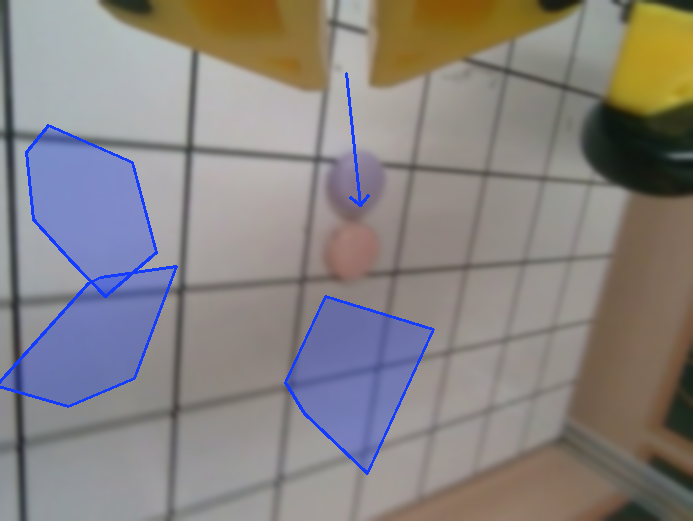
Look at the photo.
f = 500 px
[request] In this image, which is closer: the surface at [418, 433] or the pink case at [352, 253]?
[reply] Between the surface at [418, 433] and the pink case at [352, 253], the lens is nearest to the pink case at [352, 253].
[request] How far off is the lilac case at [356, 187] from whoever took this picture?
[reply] Seen from the camera, the lilac case at [356, 187] lies at a depth of 39.5 cm.
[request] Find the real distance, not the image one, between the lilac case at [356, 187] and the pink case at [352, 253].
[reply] The lilac case at [356, 187] and the pink case at [352, 253] are 5.6 cm apart.
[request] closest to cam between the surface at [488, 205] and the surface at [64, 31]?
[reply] From the camera's viewpoint, the closer of the surface at [488, 205] and the surface at [64, 31] is the surface at [64, 31].
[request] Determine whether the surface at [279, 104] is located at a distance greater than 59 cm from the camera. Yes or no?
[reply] No
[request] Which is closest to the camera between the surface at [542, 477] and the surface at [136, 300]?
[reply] Measured from the camera, the closer of the surface at [542, 477] and the surface at [136, 300] is the surface at [136, 300].
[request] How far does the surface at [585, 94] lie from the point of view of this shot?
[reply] The surface at [585, 94] appears at a camera distance of 55.8 cm.
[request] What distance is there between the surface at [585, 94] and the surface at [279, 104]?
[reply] A straight line from the surface at [585, 94] to the surface at [279, 104] would be 38.5 cm long.
